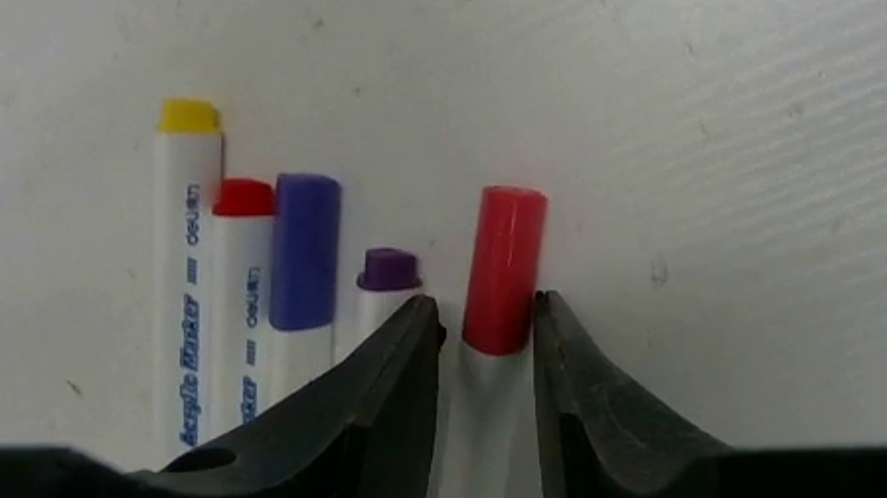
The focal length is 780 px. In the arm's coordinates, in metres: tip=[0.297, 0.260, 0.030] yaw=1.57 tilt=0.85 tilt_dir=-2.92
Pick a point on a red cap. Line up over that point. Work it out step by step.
Red cap: at (512, 212)
Spot straight below the gripper: (486, 310)
Error right in the picture ~ 0.006 m
Error up in the picture ~ 0.018 m
Picture right, in the arm's axes = (cos(yaw), sin(yaw)) = (cos(1.57), sin(1.57)) = (0.001, 1.000)
Picture up, in the arm's axes = (-sin(yaw), cos(yaw)) = (-1.000, 0.001)
Move = error right * picture right + error up * picture up = 0.006 * (0.001, 1.000) + 0.018 * (-1.000, 0.001) = (-0.018, 0.006) m
New position = tip + move = (0.297, 0.260) + (-0.018, 0.006) = (0.279, 0.266) m
Distance to move = sqrt((-0.018)**2 + 0.006**2) = 0.019 m
Lined up before moving (within 0.02 m)? 0.019 < 0.02, so yes
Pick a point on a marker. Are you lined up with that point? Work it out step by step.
Marker: at (186, 139)
Spot straight below the gripper: (486, 310)
Error right in the picture ~ -0.060 m
Error up in the picture ~ 0.033 m
Picture right, in the arm's axes = (cos(yaw), sin(yaw)) = (cos(1.57), sin(1.57)) = (0.001, 1.000)
Picture up, in the arm's axes = (-sin(yaw), cos(yaw)) = (-1.000, 0.001)
Move = error right * picture right + error up * picture up = -0.060 * (0.001, 1.000) + 0.033 * (-1.000, 0.001) = (-0.033, -0.060) m
New position = tip + move = (0.297, 0.260) + (-0.033, -0.060) = (0.264, 0.200) m
Distance to move = sqrt((-0.033)**2 + (-0.060)**2) = 0.068 m
Lined up (within 0.02 m)? 0.068 >= 0.02, so no
